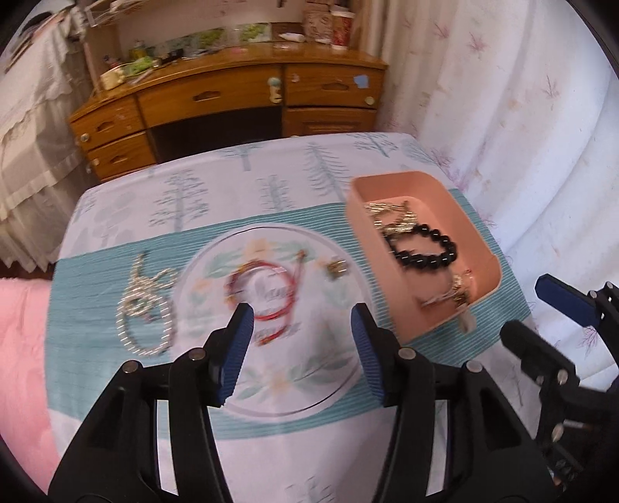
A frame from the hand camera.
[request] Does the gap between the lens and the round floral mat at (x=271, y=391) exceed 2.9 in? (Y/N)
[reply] Y
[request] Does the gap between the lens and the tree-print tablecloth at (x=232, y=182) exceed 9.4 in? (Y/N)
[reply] Y
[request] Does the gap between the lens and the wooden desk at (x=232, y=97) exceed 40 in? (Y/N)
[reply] N
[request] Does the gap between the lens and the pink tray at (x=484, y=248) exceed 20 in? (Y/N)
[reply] N
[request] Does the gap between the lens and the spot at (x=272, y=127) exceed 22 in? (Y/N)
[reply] Y
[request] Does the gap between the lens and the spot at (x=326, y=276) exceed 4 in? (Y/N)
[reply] Y
